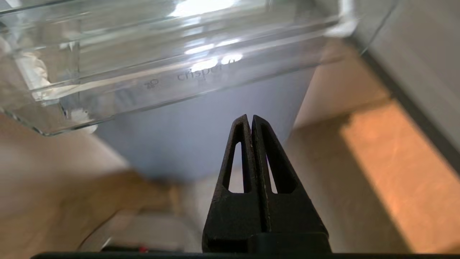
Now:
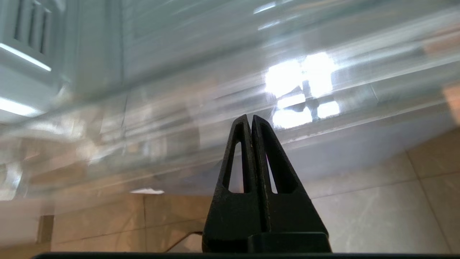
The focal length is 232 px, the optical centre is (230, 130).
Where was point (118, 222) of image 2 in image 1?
[27, 235]
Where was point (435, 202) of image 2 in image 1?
[329, 179]
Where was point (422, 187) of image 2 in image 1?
[320, 168]
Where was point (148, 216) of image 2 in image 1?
[69, 221]
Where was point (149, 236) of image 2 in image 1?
[67, 244]
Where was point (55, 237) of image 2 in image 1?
out of view
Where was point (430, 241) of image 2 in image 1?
[328, 209]
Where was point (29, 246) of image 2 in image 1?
out of view
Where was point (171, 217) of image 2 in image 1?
[97, 218]
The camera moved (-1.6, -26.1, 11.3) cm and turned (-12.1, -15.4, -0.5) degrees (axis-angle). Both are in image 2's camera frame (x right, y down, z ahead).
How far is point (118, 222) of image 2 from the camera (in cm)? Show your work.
Same point in image 1: (27, 235)
Lens distortion: small
With the camera's turn undone = (27, 235) rotated by (12.1, 15.4, 0.5) degrees = (126, 167)
Disparity in y = 167 − 222 = -55 px
Pixels from centre = 167 − 130 = 37 px
Depth = (focal length × move down − pixels from centre × move ahead) ÷ disparity = (232 × (-26.1) − 37 × 11.3) ÷ (-55) = (-6055.2 − 418.1) ÷ (-55) = -6473.3 ÷ (-55) = 117.7 cm
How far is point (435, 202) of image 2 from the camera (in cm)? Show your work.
Same point in image 1: (329, 179)
Lens distortion: small
With the camera's turn undone = (329, 179) rotated by (12.1, 15.4, 0.5) degrees = (411, 134)
Disparity in y = 134 − 202 = -68 px
Pixels from centre = 134 − 130 = 4 px
Depth = (focal length × move down − pixels from centre × move ahead) ÷ disparity = (232 × (-26.1) − 4 × 11.3) ÷ (-68) = (-6055.2 − 45.2) ÷ (-68) = -6100.4 ÷ (-68) = 89.7 cm
